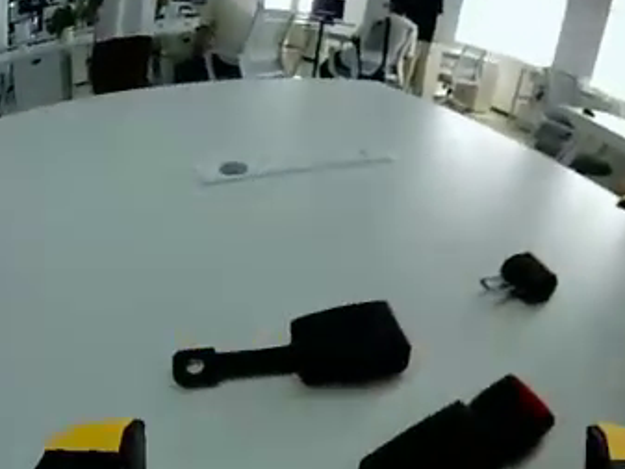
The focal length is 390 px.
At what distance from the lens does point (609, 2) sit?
9.376 feet

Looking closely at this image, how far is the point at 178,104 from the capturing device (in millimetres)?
761

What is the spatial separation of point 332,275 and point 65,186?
14.61 inches

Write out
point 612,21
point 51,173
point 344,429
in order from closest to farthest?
1. point 344,429
2. point 51,173
3. point 612,21

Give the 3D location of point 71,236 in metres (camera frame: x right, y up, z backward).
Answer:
(-0.254, -0.001, -0.357)

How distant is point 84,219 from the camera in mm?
384

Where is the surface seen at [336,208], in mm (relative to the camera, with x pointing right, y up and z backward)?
(27, 29, -447)

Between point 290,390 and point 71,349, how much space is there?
167 millimetres

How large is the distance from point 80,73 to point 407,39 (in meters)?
2.492

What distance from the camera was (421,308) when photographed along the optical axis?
318 millimetres

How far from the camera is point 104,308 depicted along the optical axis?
28.4cm

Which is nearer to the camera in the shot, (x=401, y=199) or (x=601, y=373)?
(x=601, y=373)

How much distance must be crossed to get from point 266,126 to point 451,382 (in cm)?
53.6

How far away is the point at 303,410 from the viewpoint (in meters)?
0.231

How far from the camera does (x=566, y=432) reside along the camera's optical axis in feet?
0.695

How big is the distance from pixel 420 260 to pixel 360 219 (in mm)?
86

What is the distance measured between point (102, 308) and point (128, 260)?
0.209 ft

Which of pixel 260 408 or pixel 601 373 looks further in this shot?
pixel 601 373

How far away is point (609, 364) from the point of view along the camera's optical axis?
0.866 feet

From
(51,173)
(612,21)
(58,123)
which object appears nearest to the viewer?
(51,173)

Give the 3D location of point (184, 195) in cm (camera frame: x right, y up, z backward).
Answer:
(-15.1, 4.5, -44.3)

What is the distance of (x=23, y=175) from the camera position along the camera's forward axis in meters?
0.460

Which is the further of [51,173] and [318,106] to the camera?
[318,106]
